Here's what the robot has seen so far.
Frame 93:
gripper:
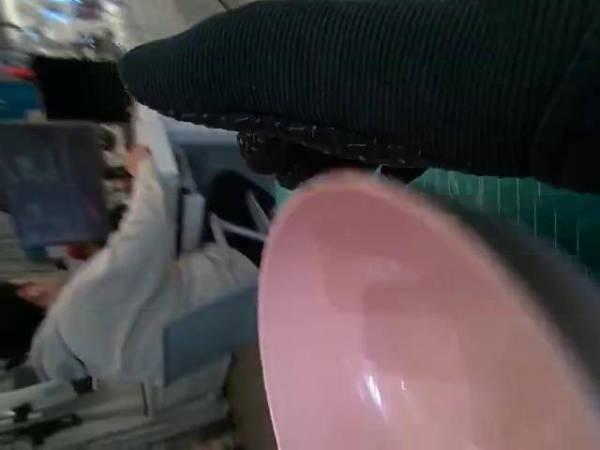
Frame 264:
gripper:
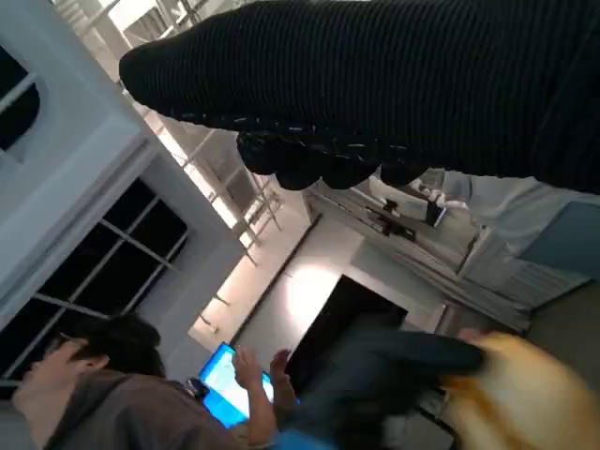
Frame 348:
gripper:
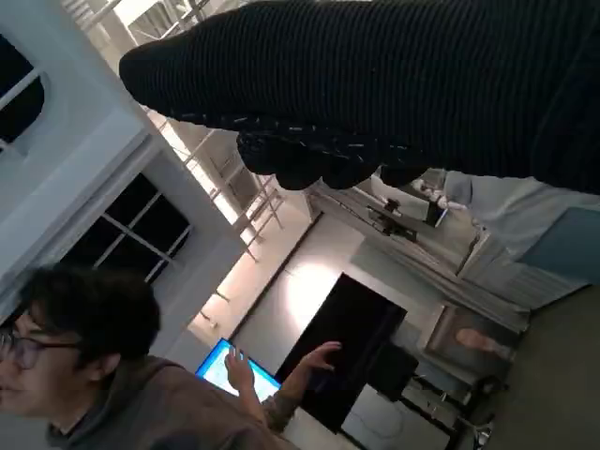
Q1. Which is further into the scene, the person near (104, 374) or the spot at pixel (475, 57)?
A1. person near (104, 374)

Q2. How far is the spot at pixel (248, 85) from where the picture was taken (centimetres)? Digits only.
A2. 7.3

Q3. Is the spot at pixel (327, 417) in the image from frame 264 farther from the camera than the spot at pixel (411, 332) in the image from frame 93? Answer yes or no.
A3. yes

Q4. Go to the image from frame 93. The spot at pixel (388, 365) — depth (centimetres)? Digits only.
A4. 16.7

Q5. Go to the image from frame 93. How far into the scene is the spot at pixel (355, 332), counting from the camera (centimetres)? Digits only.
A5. 16.7

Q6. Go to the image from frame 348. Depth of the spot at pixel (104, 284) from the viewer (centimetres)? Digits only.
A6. 59.4

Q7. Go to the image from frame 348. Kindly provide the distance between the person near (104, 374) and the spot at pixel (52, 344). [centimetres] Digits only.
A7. 9.1

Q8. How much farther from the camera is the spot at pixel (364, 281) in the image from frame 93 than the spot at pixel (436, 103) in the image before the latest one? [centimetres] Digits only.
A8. 8.8

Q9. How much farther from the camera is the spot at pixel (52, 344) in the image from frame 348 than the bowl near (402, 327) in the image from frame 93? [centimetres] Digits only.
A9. 38.8

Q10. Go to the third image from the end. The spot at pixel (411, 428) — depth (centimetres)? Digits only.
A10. 15.9

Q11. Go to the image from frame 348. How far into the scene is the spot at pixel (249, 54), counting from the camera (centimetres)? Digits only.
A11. 7.1

